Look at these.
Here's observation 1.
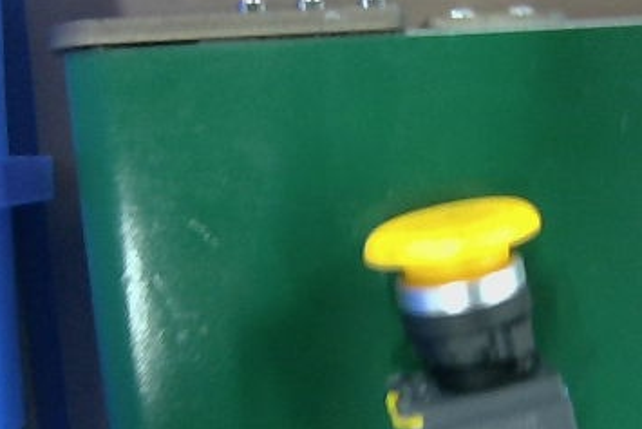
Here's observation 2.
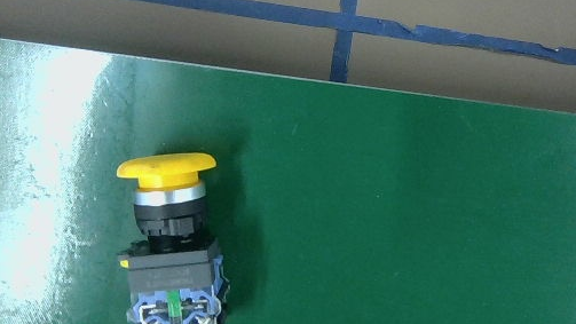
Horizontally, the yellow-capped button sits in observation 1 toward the right.
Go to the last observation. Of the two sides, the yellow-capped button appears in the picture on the left.
